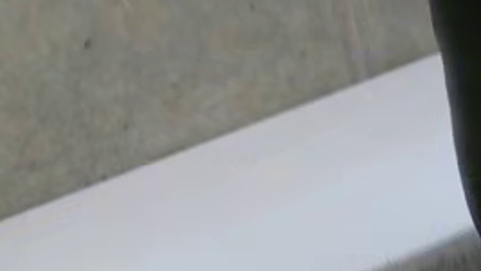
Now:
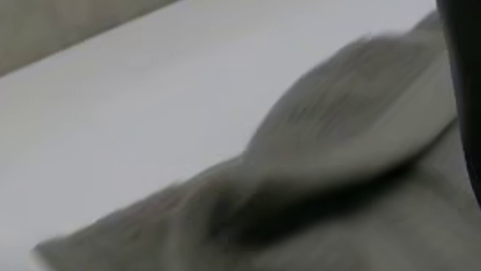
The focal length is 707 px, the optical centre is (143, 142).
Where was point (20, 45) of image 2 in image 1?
[308, 78]
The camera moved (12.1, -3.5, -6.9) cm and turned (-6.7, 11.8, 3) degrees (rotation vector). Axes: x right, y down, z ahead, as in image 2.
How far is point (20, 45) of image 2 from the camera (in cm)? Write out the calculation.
Same point in image 1: (308, 78)
Lens distortion: small
Corrected for the turn = (308, 78) rotated by (6.7, -11.8, -3) degrees = (155, -9)
Shift in x = 155 - 20 = 135 px
Pixels from centre = 155 - 143 = 12 px
Depth = (focal length · move right - pixels from centre · move ahead) / shift = (707 · 12.1 - 12 · (-6.9)) / 135 = (8554.7 - (-82.8)) / 135 = 8637.5 / 135 = 64.0 cm
